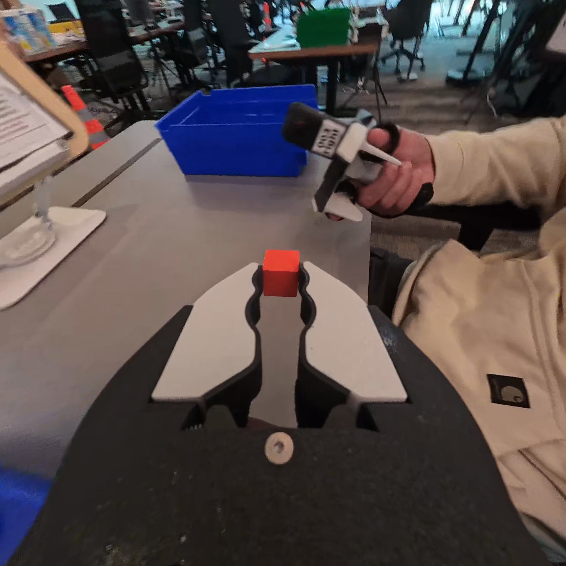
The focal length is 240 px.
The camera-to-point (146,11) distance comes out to 245.4 cm.
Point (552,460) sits 24.3 cm from the camera.
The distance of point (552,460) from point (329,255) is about 32.2 cm.
